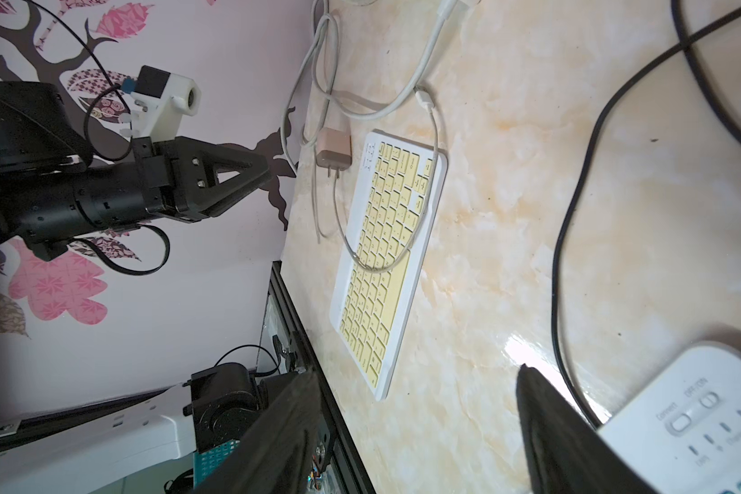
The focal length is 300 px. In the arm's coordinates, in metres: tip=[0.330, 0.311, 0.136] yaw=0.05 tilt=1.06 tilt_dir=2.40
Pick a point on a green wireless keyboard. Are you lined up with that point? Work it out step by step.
Green wireless keyboard: at (740, 423)
Spot straight below the gripper: (585, 344)
Gap right in the image ≈ 0.057 m
Gap up in the image ≈ -0.019 m
Image right, in the arm's axes = (cos(yaw), sin(yaw)) = (cos(0.05), sin(0.05)) = (0.999, 0.050)
Image up, in the arm's axes = (-sin(yaw), cos(yaw)) = (-0.050, 0.999)
Move = gap right * image right + gap up * image up = 0.057 * (0.999, 0.050) + (-0.019) * (-0.050, 0.999) = (0.058, -0.016) m
New position = tip + move = (0.330, 0.311) + (0.058, -0.016) = (0.388, 0.295) m
Length of the move = sqrt(0.058^2 + (-0.016)^2) = 0.060 m
Lined up (within 0.02 m)? 0.060 >= 0.02, so no
